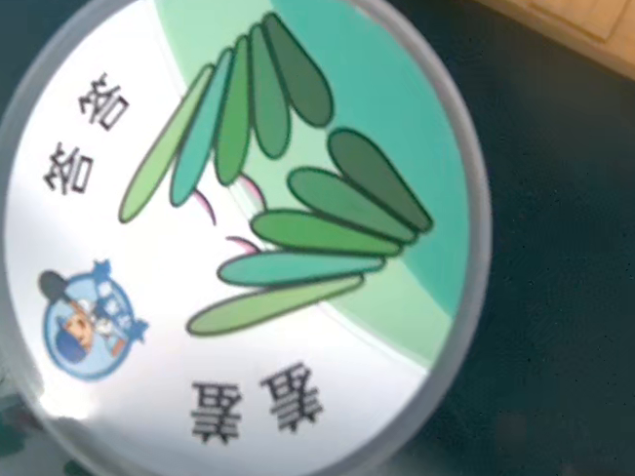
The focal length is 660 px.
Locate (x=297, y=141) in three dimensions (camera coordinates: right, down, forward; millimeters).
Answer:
(-4, -15, 106)

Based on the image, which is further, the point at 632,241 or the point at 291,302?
the point at 632,241

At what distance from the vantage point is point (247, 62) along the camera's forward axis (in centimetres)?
10.7

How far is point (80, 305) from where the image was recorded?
10.7cm

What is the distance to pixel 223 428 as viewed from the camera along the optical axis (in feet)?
0.34

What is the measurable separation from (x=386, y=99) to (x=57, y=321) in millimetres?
63

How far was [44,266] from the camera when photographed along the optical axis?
0.352ft

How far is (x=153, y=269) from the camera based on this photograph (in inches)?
4.20

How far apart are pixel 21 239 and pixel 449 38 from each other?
0.428 feet

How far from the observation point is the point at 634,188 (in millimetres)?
183

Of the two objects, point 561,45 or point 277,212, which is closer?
point 277,212

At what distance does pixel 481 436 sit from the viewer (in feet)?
0.61

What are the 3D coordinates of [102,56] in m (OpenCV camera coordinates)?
(-0.038, -0.030, 0.109)

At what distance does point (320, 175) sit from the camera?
105 mm

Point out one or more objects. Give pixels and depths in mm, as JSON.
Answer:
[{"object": "green-leaf lid", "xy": [238, 227], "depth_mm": 106}]

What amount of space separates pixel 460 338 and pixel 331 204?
0.089ft

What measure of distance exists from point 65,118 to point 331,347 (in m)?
0.06

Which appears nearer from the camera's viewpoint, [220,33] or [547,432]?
[220,33]
